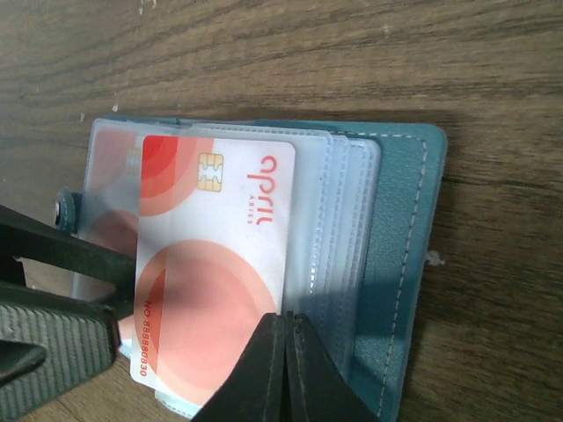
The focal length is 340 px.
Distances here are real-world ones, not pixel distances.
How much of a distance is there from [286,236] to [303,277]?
0.012 metres

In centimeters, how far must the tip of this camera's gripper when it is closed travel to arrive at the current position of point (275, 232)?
2.9

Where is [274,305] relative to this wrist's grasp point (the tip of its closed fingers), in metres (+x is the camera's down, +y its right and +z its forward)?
(-0.008, -0.003, 0.001)

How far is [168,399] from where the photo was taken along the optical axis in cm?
11.4

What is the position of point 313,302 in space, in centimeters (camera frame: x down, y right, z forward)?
(2.4, 0.9, 9.1)

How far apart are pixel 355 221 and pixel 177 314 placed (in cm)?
6.6

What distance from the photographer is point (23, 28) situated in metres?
0.247

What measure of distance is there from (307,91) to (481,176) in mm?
57

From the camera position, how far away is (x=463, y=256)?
8.2 cm

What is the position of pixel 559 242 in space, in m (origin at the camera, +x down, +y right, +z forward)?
(0.007, 0.059, 0.072)

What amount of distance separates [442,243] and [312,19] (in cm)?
8.0

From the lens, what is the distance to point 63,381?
85 millimetres

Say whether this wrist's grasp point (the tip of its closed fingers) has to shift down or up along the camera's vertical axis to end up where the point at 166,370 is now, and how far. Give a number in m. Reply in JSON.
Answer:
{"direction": "down", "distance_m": 0.019}

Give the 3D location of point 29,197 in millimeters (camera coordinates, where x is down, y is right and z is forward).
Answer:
(-9, -164, 222)

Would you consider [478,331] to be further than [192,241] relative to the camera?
No

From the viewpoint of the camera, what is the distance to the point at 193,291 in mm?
108

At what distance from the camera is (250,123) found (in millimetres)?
107

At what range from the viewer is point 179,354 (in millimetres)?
111

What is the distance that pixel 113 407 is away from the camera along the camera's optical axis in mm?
157

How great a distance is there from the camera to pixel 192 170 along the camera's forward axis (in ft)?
0.350

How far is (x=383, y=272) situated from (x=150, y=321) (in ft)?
0.261

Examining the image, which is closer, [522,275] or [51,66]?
[522,275]

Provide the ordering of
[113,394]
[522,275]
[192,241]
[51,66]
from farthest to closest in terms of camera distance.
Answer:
[51,66] → [113,394] → [192,241] → [522,275]

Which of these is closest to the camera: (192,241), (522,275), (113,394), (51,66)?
(522,275)

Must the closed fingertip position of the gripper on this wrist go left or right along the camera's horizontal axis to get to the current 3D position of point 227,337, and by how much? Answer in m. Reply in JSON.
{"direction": "left", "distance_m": 0.017}

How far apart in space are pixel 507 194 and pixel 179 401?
0.371ft

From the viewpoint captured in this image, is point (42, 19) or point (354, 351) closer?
point (354, 351)
